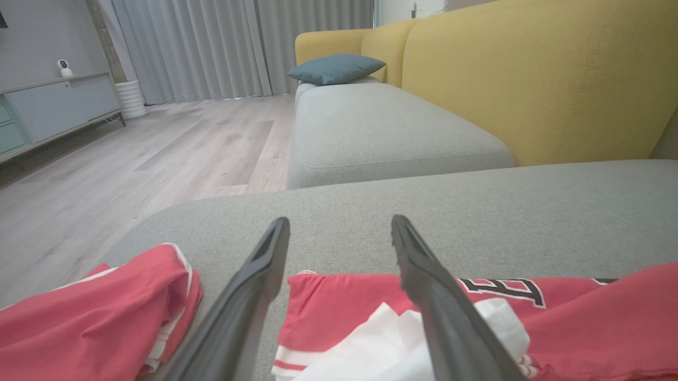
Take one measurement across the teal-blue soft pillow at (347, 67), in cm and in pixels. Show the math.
Actual size ≈ 64.7 cm
Opposite edges: (287, 73), (385, 64)
Apparent size = sqrt((385 - 287)^2 + (73 - 64)^2) = 98 px
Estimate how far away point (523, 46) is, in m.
0.61
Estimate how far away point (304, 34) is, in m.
2.54
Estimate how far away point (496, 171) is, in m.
0.44
